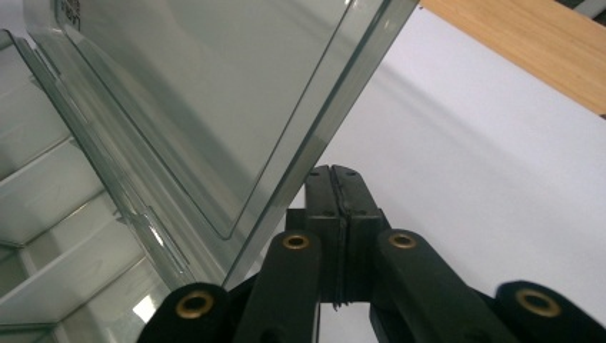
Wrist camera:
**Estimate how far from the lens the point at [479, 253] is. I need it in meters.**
It's about 0.149 m away.

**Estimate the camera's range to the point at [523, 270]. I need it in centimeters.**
I'd say 14.5 cm.

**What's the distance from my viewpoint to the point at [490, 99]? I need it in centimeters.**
It's roughly 18.5 cm from the lens.

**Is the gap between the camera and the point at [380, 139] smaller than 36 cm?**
Yep

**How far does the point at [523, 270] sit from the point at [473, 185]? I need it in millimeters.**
Close to 46 mm.

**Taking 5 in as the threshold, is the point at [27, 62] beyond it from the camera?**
Yep

